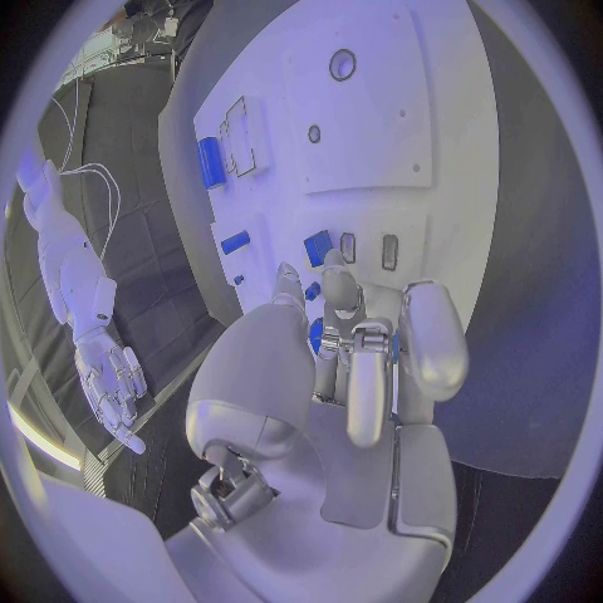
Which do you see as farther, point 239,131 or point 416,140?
point 239,131

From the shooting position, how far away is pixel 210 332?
1.13 meters

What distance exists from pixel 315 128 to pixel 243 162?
0.09m

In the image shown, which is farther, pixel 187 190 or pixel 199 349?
pixel 199 349

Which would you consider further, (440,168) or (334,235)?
(334,235)

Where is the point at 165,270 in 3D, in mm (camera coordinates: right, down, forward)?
(-831, -152, 813)

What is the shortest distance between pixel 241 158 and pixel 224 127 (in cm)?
5.3

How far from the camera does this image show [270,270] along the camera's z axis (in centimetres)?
23.3

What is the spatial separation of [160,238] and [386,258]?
1.13 metres

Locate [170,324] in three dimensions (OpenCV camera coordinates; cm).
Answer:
(-85.8, 11.4, 88.9)

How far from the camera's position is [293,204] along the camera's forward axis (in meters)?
0.17

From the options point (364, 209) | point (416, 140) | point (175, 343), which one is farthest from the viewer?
point (175, 343)

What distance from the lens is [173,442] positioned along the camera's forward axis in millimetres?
626

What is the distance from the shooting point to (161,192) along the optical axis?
70.5 centimetres

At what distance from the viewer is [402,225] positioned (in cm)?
10.8

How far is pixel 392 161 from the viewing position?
93mm

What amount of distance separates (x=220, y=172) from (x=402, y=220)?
0.780 feet

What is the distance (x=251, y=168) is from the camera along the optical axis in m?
0.16

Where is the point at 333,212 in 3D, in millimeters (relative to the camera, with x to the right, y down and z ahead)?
(25, -63, 141)

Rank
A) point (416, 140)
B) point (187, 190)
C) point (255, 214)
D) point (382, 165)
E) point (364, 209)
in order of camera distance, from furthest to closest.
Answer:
1. point (187, 190)
2. point (255, 214)
3. point (364, 209)
4. point (382, 165)
5. point (416, 140)

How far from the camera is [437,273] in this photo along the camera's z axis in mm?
108

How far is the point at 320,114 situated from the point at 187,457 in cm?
103.7

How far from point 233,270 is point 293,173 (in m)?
0.20
